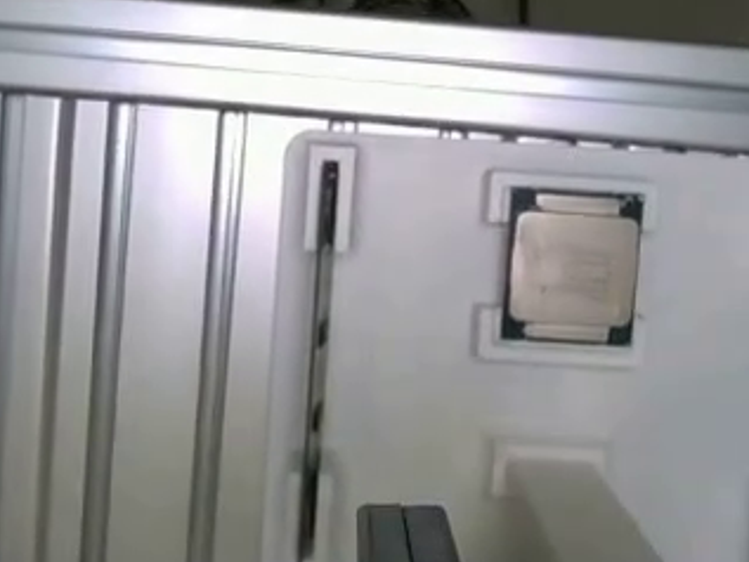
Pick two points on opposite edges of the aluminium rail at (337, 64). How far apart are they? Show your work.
Physical size ~ 3.5 cm
Opposite edges: (333, 114), (342, 17)
Size in pixels = sqrt((342 - 333)**2 + (114 - 17)**2) = 97 px
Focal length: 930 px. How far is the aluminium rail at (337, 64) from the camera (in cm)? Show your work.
Distance from the camera = focal length * physical size / size in pixels = 930 * 3.5 / 97 = 33.6 cm
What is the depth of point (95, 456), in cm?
33.9
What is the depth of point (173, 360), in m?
0.338
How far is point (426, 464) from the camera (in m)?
0.330
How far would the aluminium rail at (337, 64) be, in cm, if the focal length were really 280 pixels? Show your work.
Distance from the camera = focal length * physical size / size in pixels = 280 * 3.5 / 97 = 10.1 cm
